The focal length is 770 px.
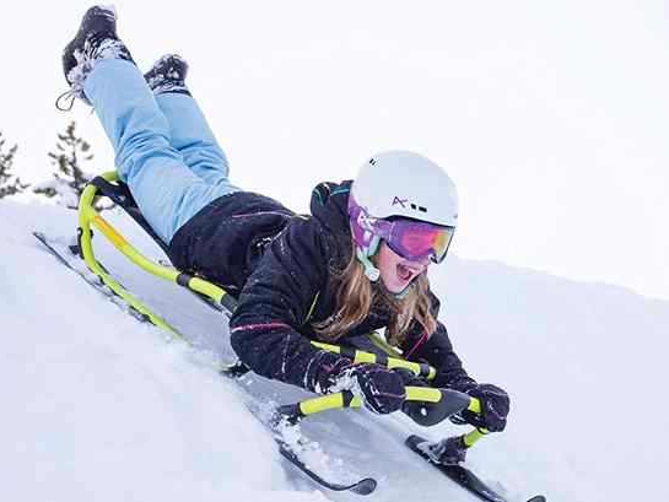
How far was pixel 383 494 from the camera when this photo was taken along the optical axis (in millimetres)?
2799

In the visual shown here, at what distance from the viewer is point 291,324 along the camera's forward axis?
310cm

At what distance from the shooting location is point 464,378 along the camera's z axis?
3.41 m

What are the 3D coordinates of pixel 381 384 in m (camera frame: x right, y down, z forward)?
(0.16, 0.46, 2.68)

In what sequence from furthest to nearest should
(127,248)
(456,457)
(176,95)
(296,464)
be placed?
(176,95), (127,248), (456,457), (296,464)

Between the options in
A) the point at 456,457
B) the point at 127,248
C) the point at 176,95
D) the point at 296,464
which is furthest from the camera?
the point at 176,95

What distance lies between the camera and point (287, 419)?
2.84m

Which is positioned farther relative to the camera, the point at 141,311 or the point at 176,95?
the point at 176,95

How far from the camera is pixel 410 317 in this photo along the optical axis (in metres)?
3.42

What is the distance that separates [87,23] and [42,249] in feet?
5.26

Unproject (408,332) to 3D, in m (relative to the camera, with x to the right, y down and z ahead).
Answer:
(0.34, 0.38, 3.59)

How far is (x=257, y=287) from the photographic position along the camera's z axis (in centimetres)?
306

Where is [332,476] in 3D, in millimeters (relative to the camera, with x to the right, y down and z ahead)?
(-8, 783, 2680)

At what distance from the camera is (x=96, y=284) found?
12.8ft

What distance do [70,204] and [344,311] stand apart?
1117cm

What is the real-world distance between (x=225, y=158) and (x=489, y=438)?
8.14 feet

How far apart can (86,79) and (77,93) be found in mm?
178

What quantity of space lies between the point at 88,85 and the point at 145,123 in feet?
1.73

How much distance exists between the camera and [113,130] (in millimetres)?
4667

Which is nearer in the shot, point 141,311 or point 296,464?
point 296,464

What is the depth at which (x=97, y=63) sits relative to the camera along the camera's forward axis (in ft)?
15.6

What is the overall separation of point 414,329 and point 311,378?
904 millimetres

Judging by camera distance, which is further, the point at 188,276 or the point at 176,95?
the point at 176,95
